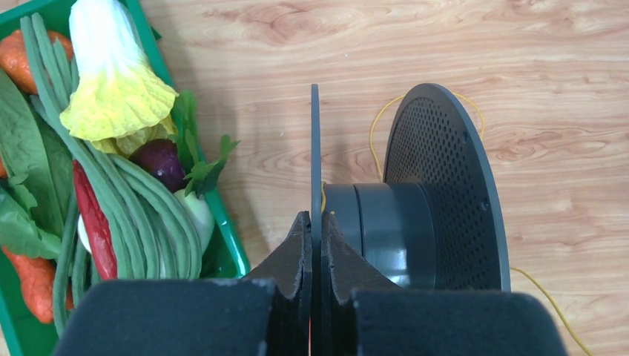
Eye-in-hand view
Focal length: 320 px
Operator: Find the depth of the point at (38, 143). I need it in millimetres. A rough figure will do.
Robot: Relative to the camera, the point at (38, 143) sits at a depth of 326 mm.
Operator: How far away does the point at (381, 76) sit from the point where this was shot? I need it in millimetres. A rough figure will do.
Robot: The picture puts the point at (381, 76) at a depth of 393 mm.
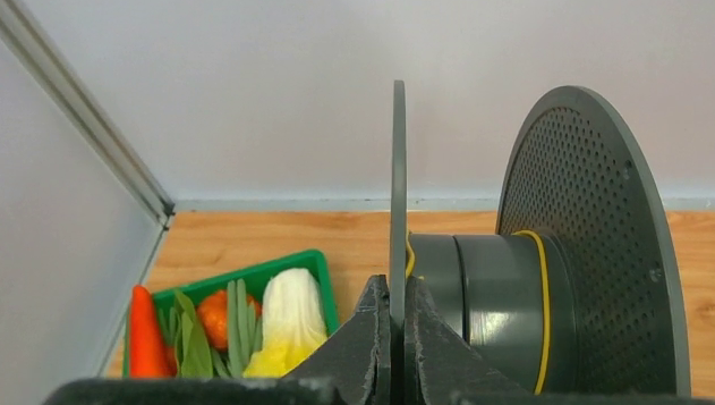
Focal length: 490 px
Operator: Find the depth of the point at (682, 9). I need it in millimetres. A rough figure will do.
Robot: Relative to the camera, the point at (682, 9) sits at a depth of 459 mm.
Operator: How far away does the point at (153, 277) sit from the point where this was shot? I need it in millimetres. A rough figure will do.
Robot: The picture puts the point at (153, 277) at a depth of 718 mm.
